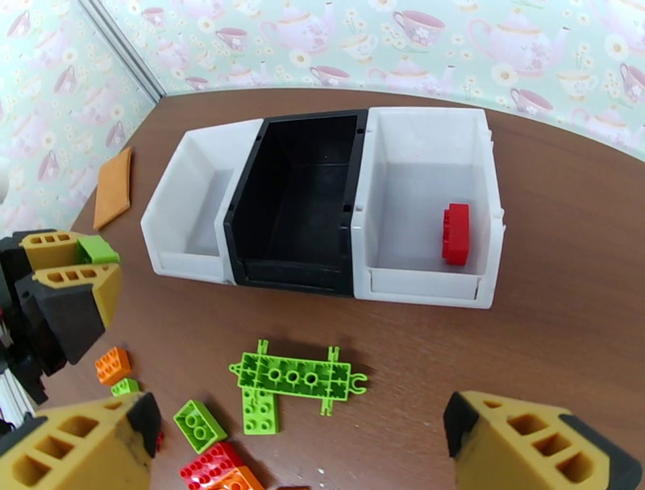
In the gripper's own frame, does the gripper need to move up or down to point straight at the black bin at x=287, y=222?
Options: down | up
down

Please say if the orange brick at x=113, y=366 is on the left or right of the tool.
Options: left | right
left

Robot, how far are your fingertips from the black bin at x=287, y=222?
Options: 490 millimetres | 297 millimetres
297 millimetres

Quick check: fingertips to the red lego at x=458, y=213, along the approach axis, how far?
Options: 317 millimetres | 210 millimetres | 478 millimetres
210 millimetres

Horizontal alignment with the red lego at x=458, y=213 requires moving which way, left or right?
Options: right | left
right

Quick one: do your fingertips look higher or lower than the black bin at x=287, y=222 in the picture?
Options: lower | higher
lower

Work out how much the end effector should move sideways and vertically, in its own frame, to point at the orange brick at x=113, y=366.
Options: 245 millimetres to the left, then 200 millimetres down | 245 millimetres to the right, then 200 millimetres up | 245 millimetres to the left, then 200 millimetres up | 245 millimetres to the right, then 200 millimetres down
245 millimetres to the left, then 200 millimetres down

